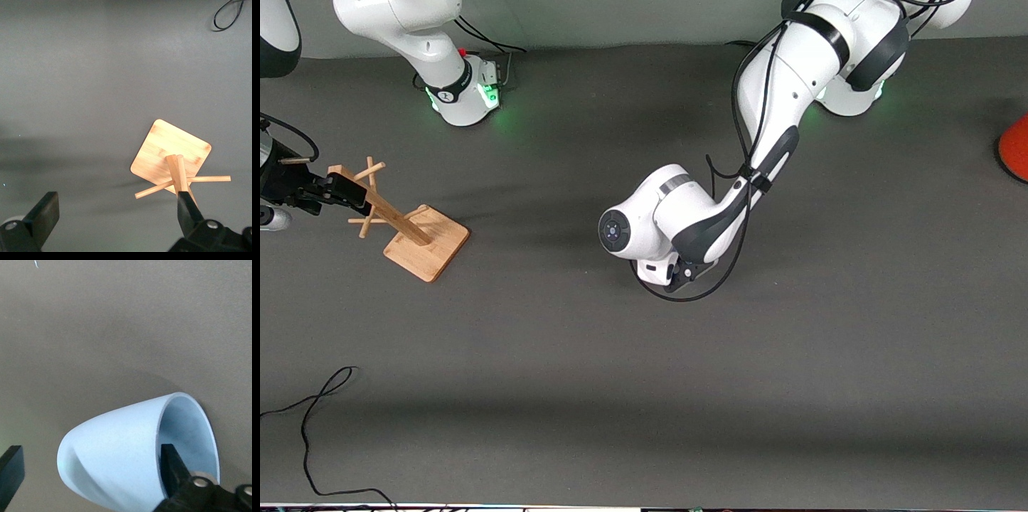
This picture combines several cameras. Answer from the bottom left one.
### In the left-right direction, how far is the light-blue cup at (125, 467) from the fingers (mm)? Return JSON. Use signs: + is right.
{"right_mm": 20}

